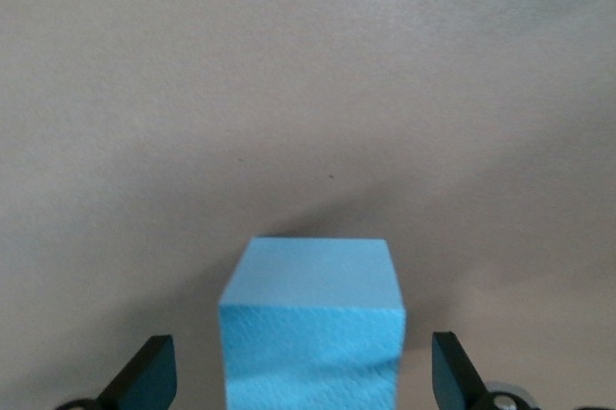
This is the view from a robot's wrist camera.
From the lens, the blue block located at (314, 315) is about 13.2 centimeters away.
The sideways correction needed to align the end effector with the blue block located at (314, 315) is 0.5 centimeters to the right.
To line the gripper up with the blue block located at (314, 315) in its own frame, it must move 2.3 centimeters up.
